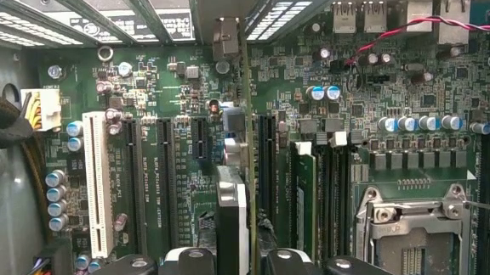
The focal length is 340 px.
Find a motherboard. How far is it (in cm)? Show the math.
Position in the image: (367, 145)
Opposite edges: (43, 133), (479, 164)
Size in the image = √((479 − 43)² + (164 − 133)²) = 437 px
Physical size ≈ 27.6 cm
Distance = focal length × physical size / size in the image = 340 × 27.6 / 437 = 21.5 cm
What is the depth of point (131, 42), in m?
0.190
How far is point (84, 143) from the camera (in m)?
0.194
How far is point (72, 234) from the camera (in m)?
0.206
